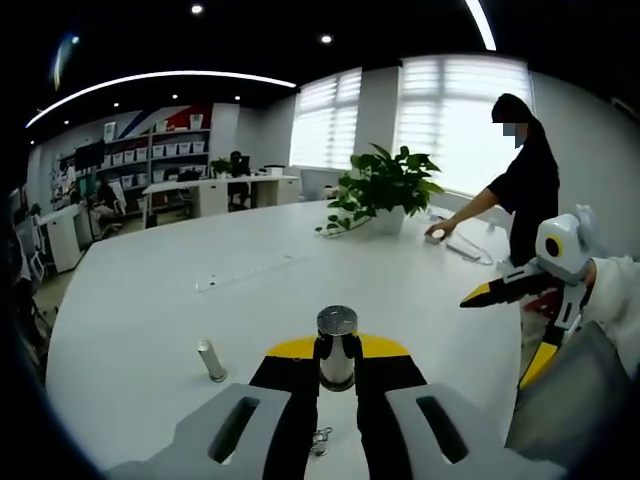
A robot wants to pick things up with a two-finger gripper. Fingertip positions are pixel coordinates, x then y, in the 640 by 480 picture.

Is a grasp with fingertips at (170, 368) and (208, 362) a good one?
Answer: No

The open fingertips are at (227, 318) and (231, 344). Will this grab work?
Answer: No

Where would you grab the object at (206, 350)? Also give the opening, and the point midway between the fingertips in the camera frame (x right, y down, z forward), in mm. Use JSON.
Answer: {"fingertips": [[190, 365], [231, 355]], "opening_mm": 57, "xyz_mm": [-150, 142, 196]}

